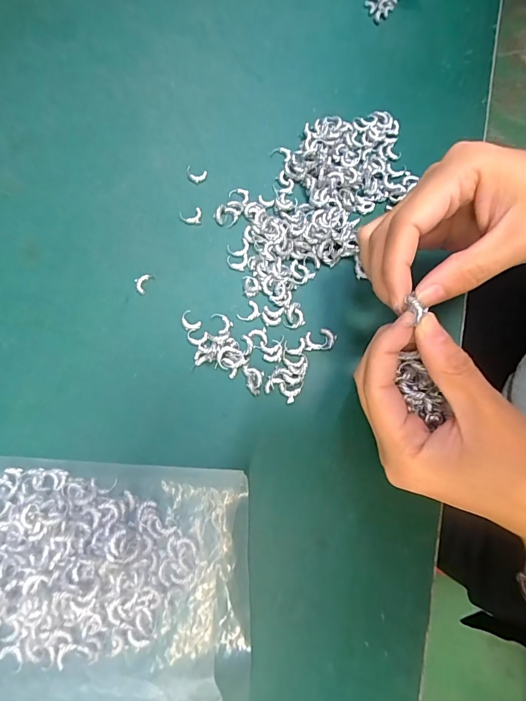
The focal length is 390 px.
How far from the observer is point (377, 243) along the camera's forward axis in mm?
204

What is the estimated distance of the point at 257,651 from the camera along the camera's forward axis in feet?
0.73

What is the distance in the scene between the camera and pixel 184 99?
0.33 meters

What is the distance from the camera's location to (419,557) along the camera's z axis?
0.24 meters

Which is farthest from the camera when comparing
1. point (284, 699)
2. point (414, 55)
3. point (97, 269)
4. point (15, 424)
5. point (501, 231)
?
point (414, 55)

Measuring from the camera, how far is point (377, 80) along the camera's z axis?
325mm

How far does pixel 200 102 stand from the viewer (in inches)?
12.76

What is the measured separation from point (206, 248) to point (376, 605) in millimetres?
252

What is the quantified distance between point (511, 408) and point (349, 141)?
0.765ft

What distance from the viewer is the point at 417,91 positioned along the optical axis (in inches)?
12.68

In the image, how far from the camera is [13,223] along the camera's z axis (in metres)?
0.29

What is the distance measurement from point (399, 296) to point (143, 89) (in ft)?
0.95

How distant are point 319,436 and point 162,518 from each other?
10.8 cm

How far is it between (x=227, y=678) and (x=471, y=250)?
250mm

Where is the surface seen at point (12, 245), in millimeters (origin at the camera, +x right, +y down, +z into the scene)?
(-186, -78, 287)

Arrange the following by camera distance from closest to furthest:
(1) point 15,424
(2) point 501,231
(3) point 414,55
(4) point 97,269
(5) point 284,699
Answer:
1. (2) point 501,231
2. (5) point 284,699
3. (1) point 15,424
4. (4) point 97,269
5. (3) point 414,55

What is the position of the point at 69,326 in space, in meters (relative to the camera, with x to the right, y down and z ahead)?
(-0.135, -0.017, 0.271)

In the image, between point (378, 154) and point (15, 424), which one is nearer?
point (15, 424)

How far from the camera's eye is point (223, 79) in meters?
0.33

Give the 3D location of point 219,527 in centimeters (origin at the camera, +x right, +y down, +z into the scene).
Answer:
(-2.7, 10.7, 23.9)

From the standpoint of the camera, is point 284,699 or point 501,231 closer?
point 501,231

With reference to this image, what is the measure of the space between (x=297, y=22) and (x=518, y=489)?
1.317 ft

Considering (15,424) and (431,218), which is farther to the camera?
(15,424)
